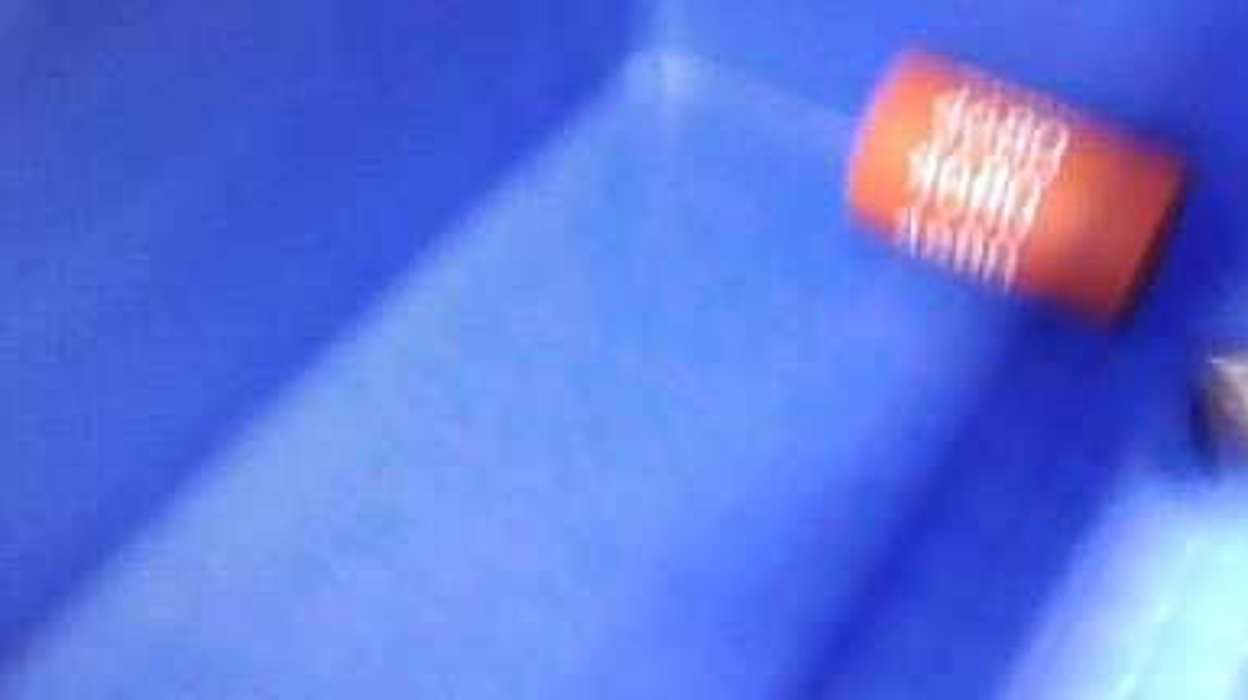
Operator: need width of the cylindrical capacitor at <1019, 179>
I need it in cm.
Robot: 4.8 cm
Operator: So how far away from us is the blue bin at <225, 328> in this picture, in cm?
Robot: Roughly 33.4 cm from the viewpoint.
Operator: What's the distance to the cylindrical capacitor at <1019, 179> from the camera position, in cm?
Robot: 41.5 cm.
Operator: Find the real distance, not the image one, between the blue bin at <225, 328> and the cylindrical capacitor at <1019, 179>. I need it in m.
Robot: roughly 0.200 m
